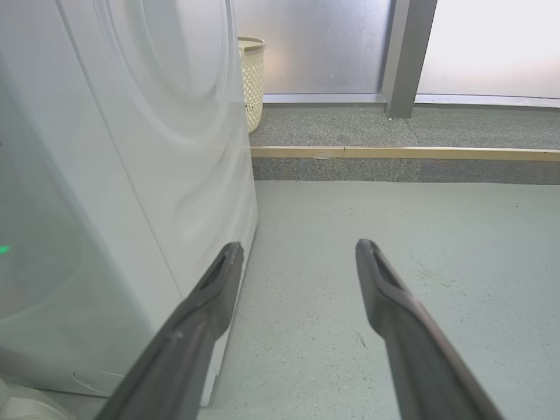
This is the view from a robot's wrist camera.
**Question:** Find the depth of the grey post near (405, 58).
[A] 163.0 in
[B] 34.1 in
[C] 74.5 in
**Answer:** B

**Question:** Estimate the distance between the camera and the washing machine near (119, 175).
[A] 40.5 in
[B] 8.7 in
[C] 18.8 in
**Answer:** B

**Question:** Please report the distance between the lens and the spot at pixel (412, 115).
[A] 138.7 in
[B] 59.9 in
[C] 39.4 in
[D] 91.2 in
**Answer:** C

